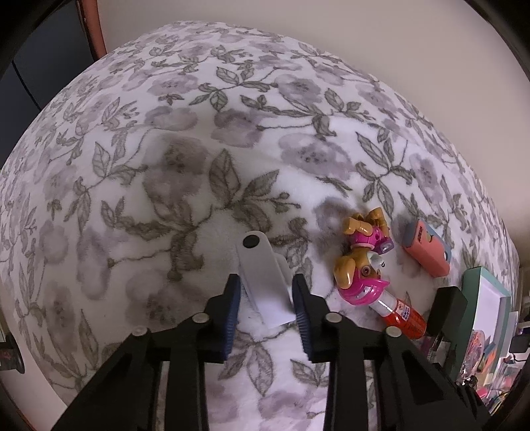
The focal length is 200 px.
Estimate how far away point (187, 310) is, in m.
0.133
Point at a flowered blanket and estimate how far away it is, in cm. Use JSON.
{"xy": [165, 165], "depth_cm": 16.3}
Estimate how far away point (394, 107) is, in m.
0.243
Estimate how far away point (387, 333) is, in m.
0.063
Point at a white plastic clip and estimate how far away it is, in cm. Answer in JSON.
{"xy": [265, 282], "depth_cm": 11.8}
